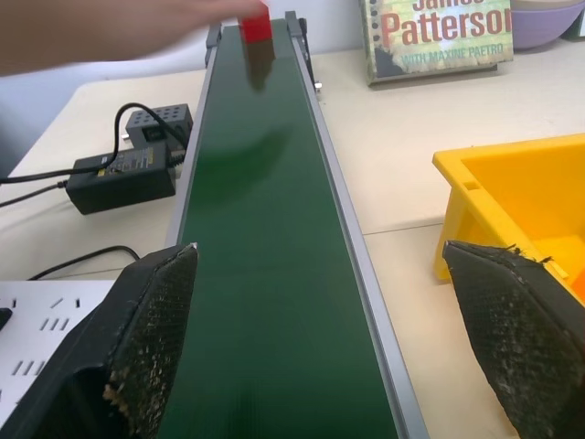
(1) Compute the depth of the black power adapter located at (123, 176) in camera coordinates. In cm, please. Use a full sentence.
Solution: The range from the camera to the black power adapter located at (123, 176) is 31.8 centimetres.
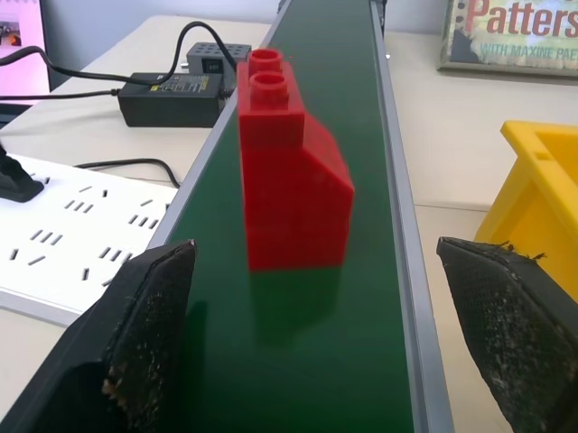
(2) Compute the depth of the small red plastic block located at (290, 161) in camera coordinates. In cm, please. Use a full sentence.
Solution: The range from the camera to the small red plastic block located at (290, 161) is 9.6 centimetres.
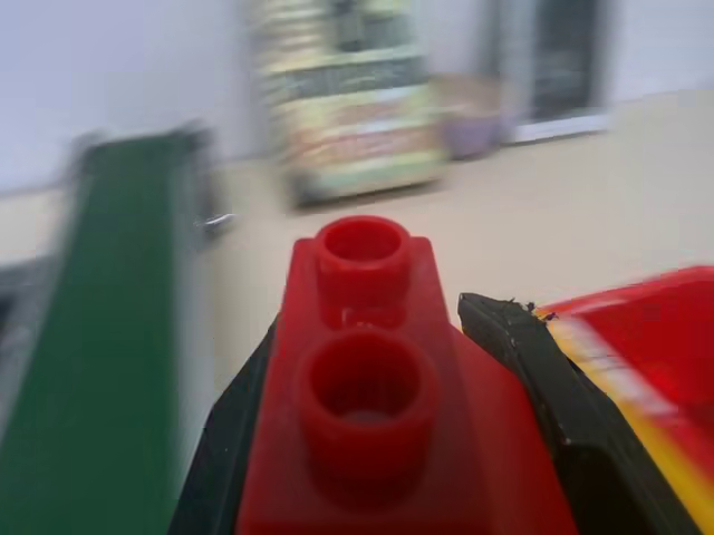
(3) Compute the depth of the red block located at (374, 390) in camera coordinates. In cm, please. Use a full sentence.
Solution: The range from the camera to the red block located at (374, 390) is 6.4 centimetres.
